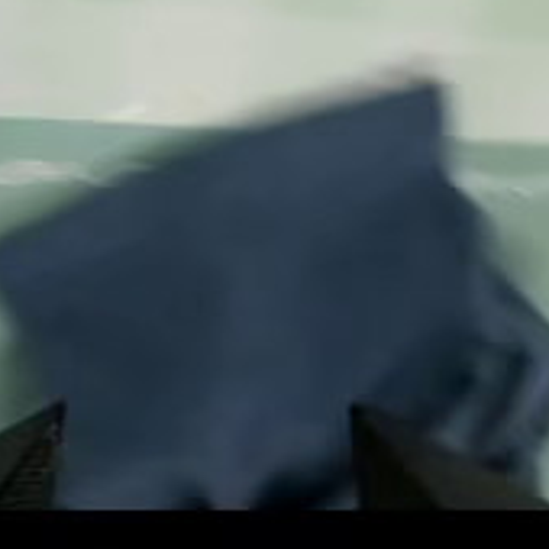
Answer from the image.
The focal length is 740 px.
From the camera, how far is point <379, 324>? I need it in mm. 351 millimeters.
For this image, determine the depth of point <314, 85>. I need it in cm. 29.6 centimeters.
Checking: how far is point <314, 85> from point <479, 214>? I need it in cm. 10.5 centimeters.
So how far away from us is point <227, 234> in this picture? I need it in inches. 12.2 inches.
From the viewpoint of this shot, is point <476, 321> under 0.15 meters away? Nope.
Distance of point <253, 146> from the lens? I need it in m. 0.299 meters.
